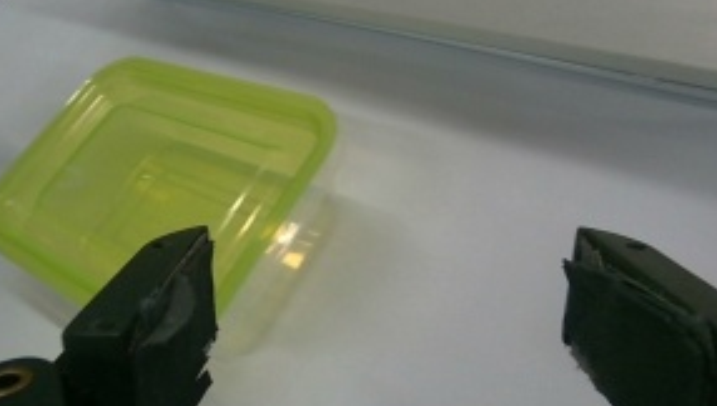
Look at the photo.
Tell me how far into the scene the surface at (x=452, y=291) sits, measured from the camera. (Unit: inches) The camera is 8.2 in from the surface at (x=452, y=291).
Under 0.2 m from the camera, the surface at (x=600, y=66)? Nope.
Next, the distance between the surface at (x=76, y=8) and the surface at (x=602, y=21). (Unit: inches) Around 14.9 in.
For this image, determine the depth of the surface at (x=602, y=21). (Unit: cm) Approximately 24.3 cm.
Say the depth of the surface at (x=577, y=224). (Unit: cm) The surface at (x=577, y=224) sits about 20.9 cm away.
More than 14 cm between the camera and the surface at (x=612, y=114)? Yep.
